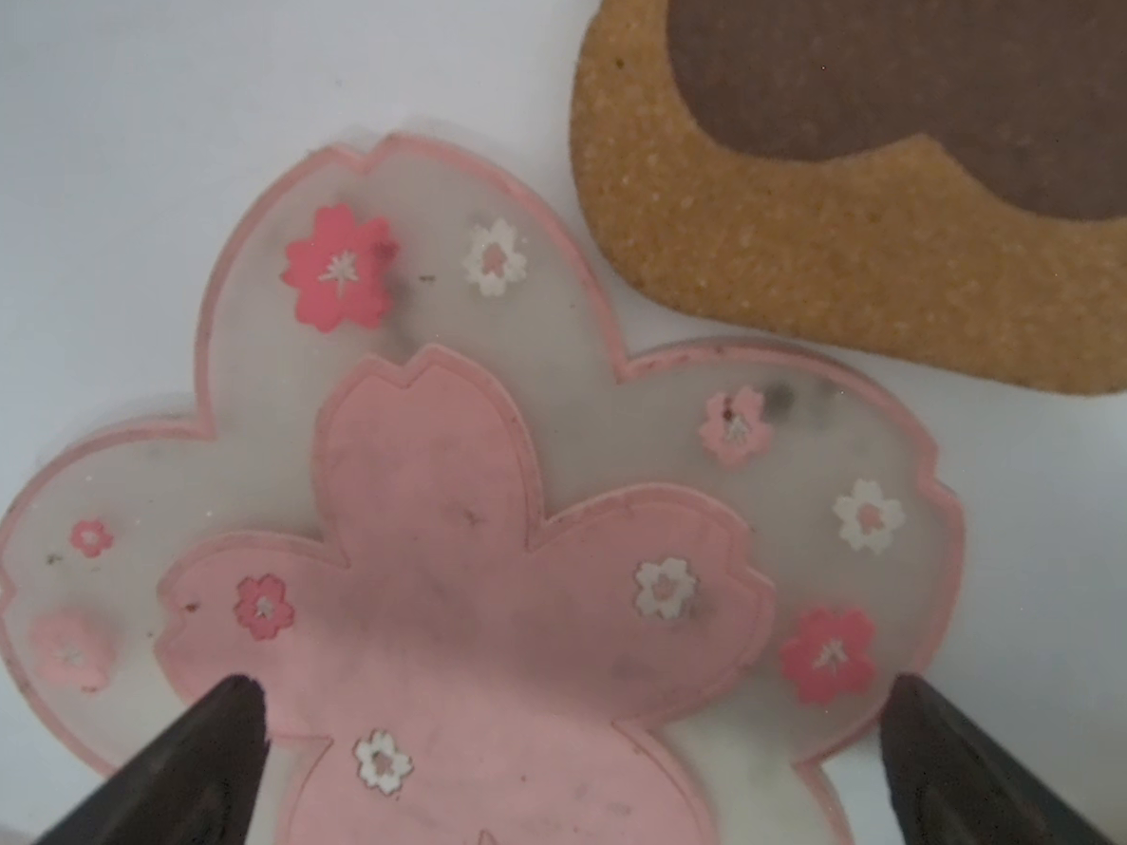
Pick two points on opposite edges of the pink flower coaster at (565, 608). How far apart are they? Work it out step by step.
True size ≈ 13.0 cm
Opposite edges: (142, 423), (844, 823)
Apparent size = √((844 - 142)² + (823 - 423)²) = 808 px
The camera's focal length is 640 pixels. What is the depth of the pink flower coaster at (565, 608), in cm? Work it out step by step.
Distance from the camera = focal length · true size / apparent size = 640 · 13.0 / 808 = 10.3 cm
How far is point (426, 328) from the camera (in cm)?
9.8
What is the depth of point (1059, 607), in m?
0.095
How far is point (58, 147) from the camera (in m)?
0.099
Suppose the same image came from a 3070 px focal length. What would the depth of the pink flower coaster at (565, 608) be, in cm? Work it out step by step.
Distance from the camera = focal length · true size / apparent size = 3070 · 13.0 / 808 = 49.4 cm
